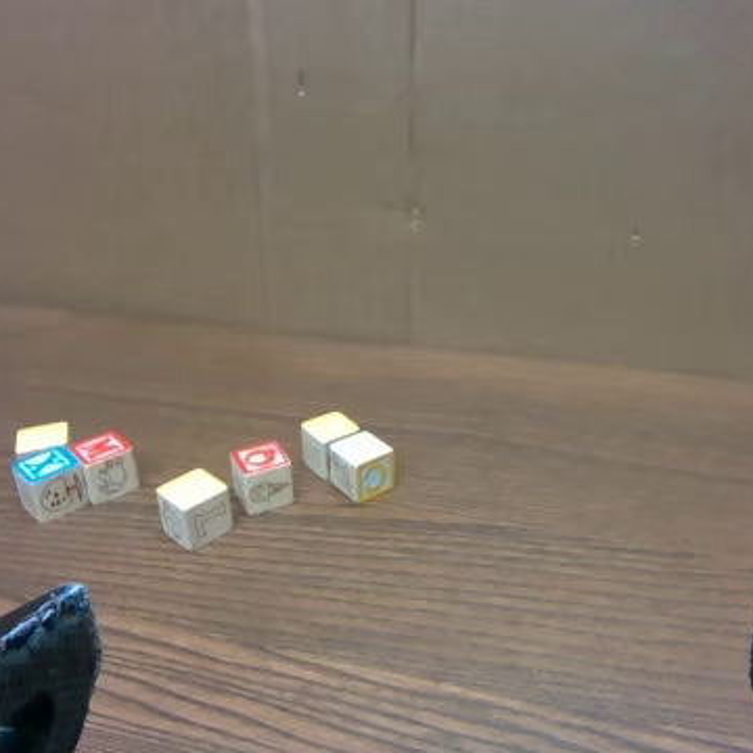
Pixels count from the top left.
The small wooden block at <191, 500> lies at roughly 37.8 cm from the camera.
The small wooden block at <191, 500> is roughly 3.9 cm across.
